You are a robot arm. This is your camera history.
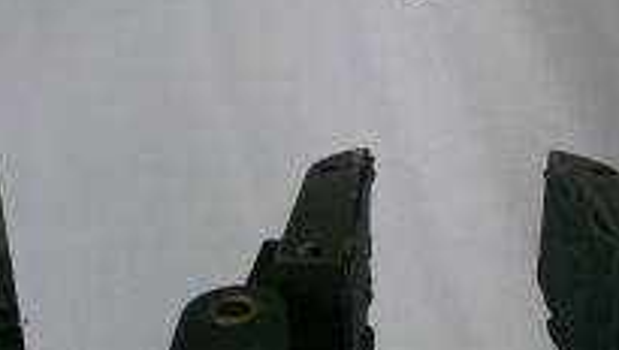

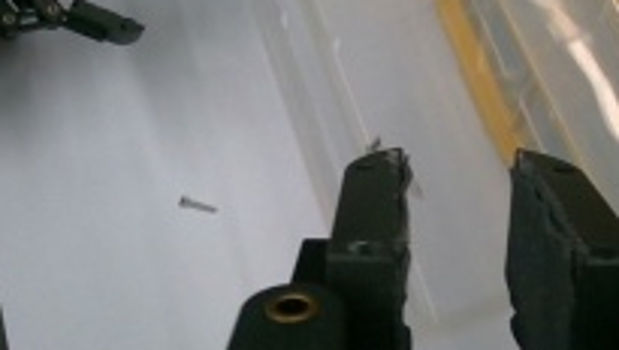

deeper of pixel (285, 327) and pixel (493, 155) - Pixel (493, 155)
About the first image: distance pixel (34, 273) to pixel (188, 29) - 4.5 in
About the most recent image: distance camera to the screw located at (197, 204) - 17.9 in
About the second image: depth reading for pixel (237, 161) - 18.2 in
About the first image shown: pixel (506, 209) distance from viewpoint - 9.1 in
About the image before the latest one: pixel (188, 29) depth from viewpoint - 11.2 in
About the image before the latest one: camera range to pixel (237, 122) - 10.4 in
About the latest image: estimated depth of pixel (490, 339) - 15.7 in
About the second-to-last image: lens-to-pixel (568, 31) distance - 9.7 in
